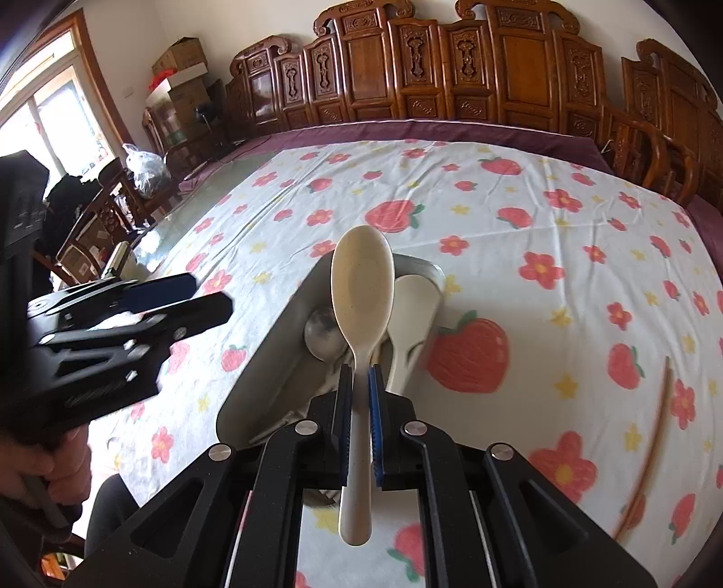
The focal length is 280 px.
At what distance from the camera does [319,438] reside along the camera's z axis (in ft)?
0.249

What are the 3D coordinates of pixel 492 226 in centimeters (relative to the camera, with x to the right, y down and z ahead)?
(17.1, -10.1, 32.0)

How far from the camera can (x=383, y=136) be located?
35.24 inches

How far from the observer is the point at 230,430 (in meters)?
0.189

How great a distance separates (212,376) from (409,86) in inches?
50.13

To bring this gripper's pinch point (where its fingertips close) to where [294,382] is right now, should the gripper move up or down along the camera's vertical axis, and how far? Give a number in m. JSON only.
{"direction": "down", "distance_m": 0.035}

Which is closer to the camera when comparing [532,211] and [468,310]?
[468,310]

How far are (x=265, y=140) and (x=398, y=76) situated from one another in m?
0.807

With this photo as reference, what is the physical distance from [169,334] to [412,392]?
0.581ft

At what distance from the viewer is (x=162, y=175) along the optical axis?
129.9cm

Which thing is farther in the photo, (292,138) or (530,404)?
(292,138)

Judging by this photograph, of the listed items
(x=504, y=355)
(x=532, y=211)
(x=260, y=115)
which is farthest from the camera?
(x=260, y=115)

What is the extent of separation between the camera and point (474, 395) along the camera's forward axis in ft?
0.673

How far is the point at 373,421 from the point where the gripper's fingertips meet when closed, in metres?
0.044

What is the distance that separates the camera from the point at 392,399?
0.321 ft

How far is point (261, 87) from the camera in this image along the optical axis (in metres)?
1.215

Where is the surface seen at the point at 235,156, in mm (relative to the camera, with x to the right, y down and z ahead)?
(-670, -798, 1236)

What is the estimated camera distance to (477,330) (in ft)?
0.788

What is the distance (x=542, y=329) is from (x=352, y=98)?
1.342m

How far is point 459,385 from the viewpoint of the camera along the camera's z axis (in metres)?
0.214

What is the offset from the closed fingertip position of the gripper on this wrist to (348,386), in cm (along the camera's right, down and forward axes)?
(-0.6, -0.5, -2.5)

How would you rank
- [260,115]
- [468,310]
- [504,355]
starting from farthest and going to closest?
[260,115] → [468,310] → [504,355]

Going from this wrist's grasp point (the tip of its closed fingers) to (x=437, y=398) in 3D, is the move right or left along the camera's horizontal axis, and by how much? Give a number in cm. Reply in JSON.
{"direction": "right", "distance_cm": 6.2}

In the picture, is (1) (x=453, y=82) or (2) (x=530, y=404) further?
(1) (x=453, y=82)

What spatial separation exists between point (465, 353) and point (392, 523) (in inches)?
6.05

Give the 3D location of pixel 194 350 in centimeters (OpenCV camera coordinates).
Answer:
(-20.8, 5.7, 30.4)
